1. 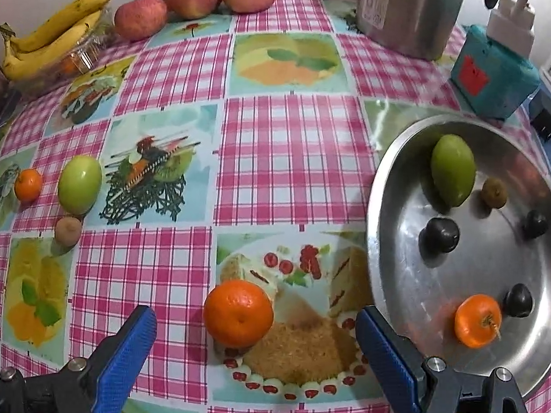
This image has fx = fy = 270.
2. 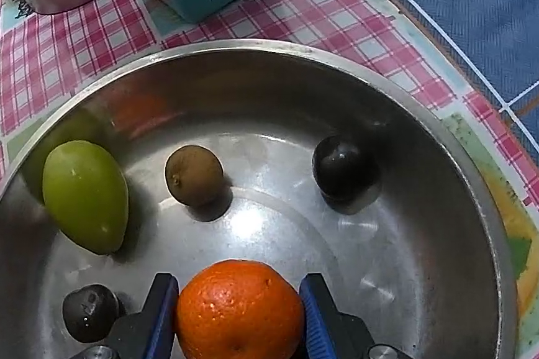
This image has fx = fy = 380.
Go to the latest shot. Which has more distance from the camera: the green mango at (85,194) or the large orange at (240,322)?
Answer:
Of the two, the large orange at (240,322) and the green mango at (85,194), the farther is the green mango.
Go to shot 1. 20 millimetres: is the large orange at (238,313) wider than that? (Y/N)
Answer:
Y
